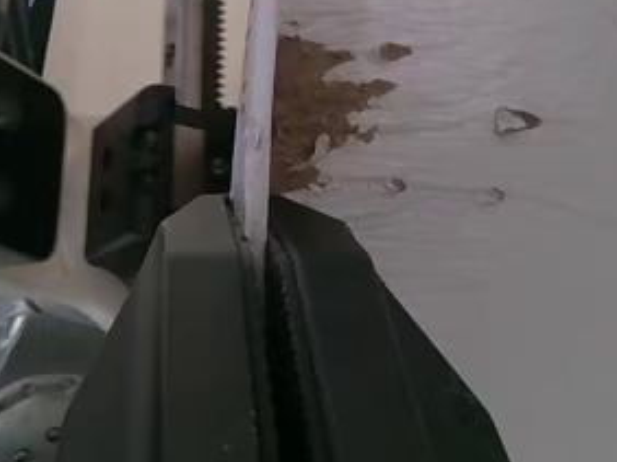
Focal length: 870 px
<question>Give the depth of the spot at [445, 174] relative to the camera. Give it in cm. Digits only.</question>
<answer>12.8</answer>
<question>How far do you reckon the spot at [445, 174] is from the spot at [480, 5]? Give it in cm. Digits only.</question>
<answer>2.5</answer>
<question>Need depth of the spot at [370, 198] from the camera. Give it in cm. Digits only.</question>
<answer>12.5</answer>
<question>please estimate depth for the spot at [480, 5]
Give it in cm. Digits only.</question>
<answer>12.8</answer>
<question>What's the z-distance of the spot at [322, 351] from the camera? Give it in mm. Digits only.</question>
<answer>69</answer>
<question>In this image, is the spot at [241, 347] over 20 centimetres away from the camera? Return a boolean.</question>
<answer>False</answer>
